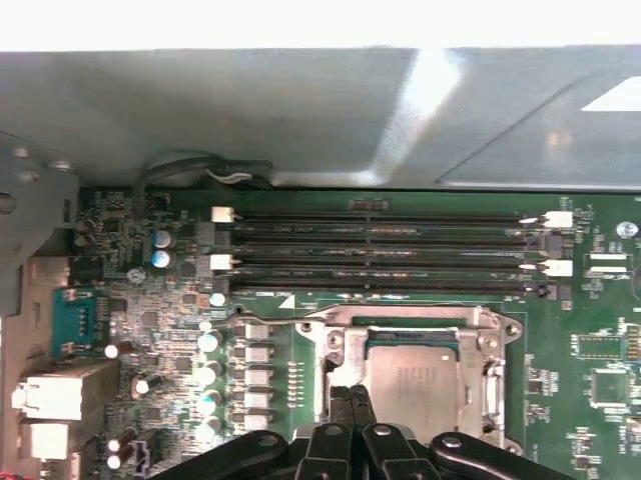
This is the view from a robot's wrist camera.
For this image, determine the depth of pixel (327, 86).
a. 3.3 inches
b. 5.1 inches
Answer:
a
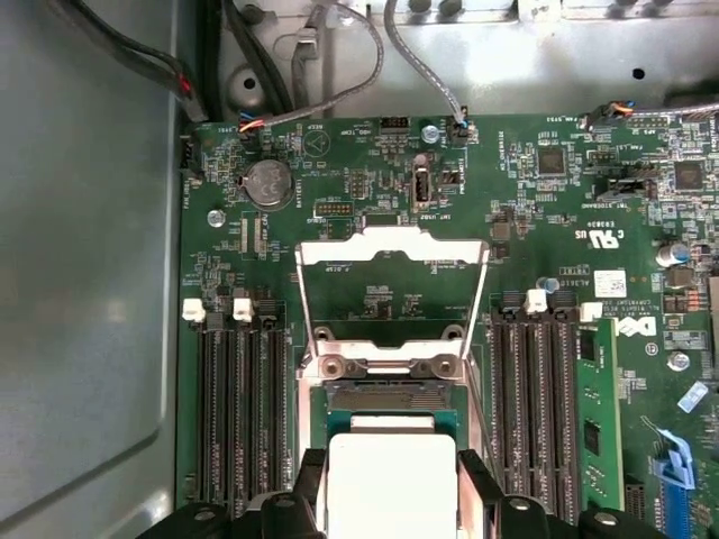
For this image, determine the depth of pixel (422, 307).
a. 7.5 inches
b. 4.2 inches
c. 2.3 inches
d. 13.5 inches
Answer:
a
